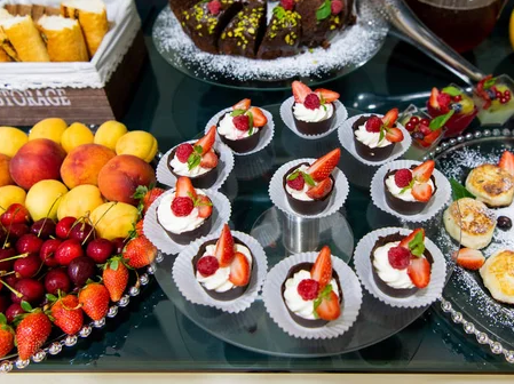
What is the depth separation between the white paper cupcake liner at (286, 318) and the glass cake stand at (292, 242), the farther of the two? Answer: 7.3 cm.
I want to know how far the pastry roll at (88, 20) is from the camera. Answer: 63.9 cm.
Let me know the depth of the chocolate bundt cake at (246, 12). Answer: 68.3 cm.
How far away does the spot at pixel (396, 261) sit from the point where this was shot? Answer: 47.6 cm.
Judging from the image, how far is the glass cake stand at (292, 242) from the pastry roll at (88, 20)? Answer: 32.5 cm.
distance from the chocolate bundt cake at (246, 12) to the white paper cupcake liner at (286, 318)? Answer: 36.1 cm.
